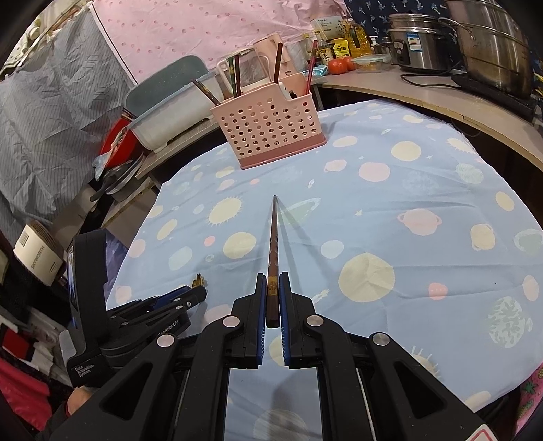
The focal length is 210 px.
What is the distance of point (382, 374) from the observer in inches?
1.72

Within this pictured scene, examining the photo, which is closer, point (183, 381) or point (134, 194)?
point (183, 381)

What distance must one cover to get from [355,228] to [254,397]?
0.20 m

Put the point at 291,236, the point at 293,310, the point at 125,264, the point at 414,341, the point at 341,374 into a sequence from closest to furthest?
the point at 341,374, the point at 293,310, the point at 414,341, the point at 291,236, the point at 125,264

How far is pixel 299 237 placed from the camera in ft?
0.81

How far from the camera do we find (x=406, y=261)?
170 mm

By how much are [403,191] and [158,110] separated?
0.81 meters

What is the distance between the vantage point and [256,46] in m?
0.70

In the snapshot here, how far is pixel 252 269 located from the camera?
9.43 inches

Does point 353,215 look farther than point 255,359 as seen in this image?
Yes

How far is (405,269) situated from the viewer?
166mm

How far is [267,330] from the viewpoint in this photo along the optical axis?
0.18m

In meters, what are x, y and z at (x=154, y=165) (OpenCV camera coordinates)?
(-0.420, -0.202, 0.663)

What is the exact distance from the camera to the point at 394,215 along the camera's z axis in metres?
0.21

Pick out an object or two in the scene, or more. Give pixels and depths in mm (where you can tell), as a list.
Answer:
- kettle [419,47]
- dark brown chopstick [272,244]
- pink perforated utensil holder [268,129]: 374 mm

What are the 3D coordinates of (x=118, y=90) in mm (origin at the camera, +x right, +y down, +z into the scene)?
(-758, -657, 698)

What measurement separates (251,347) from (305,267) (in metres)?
0.16

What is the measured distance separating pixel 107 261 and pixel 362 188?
3.622ft
